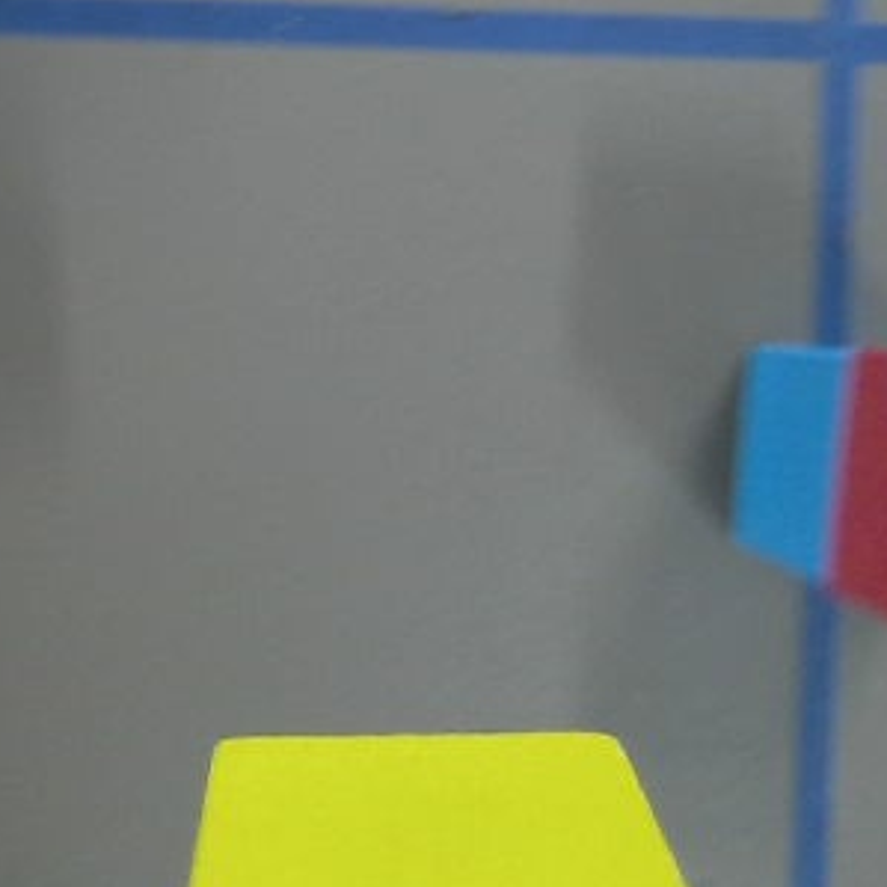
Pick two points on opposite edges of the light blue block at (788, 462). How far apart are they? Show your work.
Real span ≈ 4.9 cm
Edge pixels: (777, 563), (801, 348)
Span in the image = √((801 − 777)² + (563 − 348)²) = 216 px
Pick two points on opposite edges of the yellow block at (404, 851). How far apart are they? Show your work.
Real span ≈ 4.9 cm
Edge pixels: (197, 851), (668, 851)
Span in the image = 668 − 197 = 471 px
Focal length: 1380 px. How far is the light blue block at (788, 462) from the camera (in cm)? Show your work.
Depth = focal length × real span ÷ span in the image = 1380 × 4.9 ÷ 216 = 31.3 cm
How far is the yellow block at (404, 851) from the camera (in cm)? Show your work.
Depth = focal length × real span ÷ span in the image = 1380 × 4.9 ÷ 471 = 14.4 cm
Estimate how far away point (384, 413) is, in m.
0.328
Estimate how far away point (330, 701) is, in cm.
32.7
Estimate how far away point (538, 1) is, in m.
0.331
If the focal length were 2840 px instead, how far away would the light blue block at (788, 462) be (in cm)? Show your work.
Depth = focal length × real span ÷ span in the image = 2840 × 4.9 ÷ 216 = 64.4 cm
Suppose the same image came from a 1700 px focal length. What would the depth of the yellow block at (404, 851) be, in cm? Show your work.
Depth = focal length × real span ÷ span in the image = 1700 × 4.9 ÷ 471 = 17.7 cm
